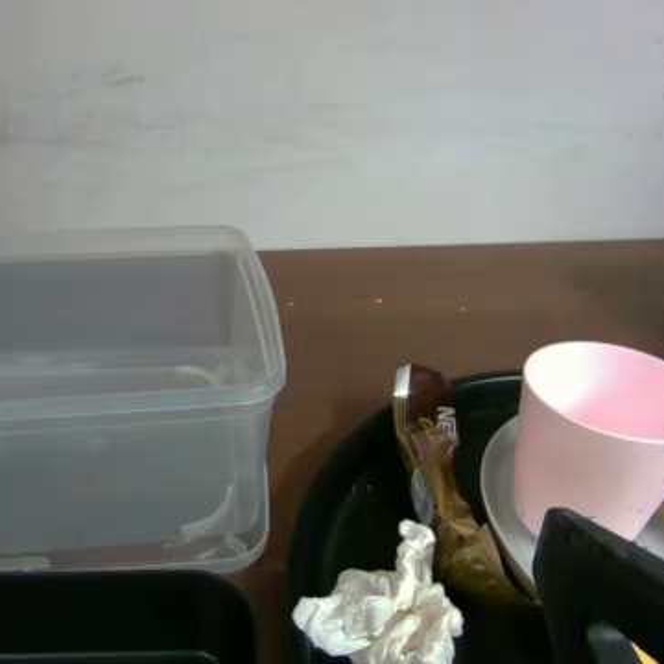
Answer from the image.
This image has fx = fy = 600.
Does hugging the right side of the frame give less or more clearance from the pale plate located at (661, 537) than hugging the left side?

less

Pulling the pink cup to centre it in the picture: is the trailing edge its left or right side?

right

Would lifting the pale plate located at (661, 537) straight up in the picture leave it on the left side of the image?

no

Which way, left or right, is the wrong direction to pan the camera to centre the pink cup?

left

